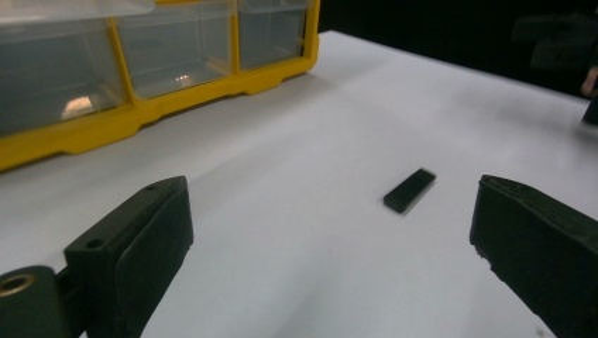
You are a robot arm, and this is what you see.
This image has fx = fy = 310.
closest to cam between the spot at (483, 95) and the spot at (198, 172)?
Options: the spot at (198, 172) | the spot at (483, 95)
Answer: the spot at (198, 172)
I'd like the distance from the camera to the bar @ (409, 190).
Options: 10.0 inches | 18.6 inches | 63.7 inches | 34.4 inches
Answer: 10.0 inches
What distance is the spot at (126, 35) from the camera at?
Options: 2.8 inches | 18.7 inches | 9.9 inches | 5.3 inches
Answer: 9.9 inches
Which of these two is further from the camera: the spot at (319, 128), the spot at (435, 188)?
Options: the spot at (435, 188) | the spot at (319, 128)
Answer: the spot at (319, 128)
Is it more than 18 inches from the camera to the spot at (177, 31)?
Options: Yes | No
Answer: No
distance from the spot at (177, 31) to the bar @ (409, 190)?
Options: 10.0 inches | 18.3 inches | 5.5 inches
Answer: 10.0 inches
